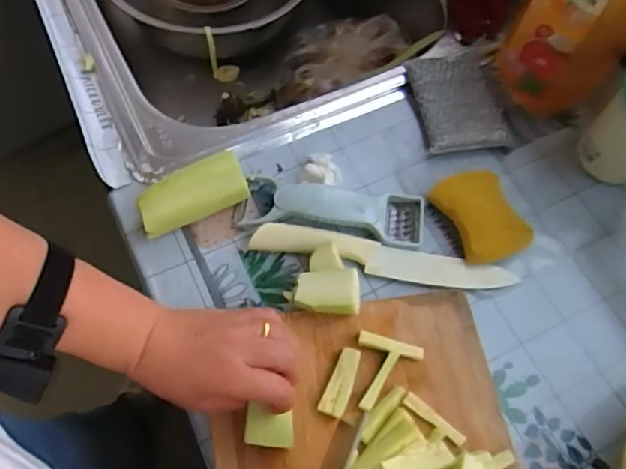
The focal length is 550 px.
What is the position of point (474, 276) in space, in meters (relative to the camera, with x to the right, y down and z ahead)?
(0.153, 0.040, 0.527)

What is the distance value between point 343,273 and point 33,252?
0.248 m

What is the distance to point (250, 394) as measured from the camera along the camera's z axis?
383mm

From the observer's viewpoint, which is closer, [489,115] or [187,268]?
[187,268]

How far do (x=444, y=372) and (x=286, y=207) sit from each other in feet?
0.675

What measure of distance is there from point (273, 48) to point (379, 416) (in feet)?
2.024

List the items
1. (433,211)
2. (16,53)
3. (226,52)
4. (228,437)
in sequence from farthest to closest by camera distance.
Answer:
(16,53) → (226,52) → (433,211) → (228,437)

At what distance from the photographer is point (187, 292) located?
0.506 metres

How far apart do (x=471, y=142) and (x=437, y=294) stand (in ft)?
0.573

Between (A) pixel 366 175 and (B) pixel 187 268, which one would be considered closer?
(B) pixel 187 268

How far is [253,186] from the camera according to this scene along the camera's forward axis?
1.832 feet

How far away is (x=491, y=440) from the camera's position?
44.8 cm

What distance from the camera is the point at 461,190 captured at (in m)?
0.540

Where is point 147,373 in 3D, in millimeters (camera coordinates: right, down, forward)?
(-119, 100, 387)

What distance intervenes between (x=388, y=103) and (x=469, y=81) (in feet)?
0.307

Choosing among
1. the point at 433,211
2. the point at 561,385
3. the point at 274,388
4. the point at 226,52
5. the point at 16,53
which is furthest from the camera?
the point at 16,53

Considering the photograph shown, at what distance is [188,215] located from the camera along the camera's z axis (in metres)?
0.508

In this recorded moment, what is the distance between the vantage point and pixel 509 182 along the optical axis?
1.906 feet

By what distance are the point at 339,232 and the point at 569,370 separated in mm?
239

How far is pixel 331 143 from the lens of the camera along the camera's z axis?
0.589 meters

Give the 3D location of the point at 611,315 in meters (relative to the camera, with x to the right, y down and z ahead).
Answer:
(0.279, 0.076, 0.522)

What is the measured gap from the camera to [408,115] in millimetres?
607

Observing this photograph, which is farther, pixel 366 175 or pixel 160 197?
pixel 366 175
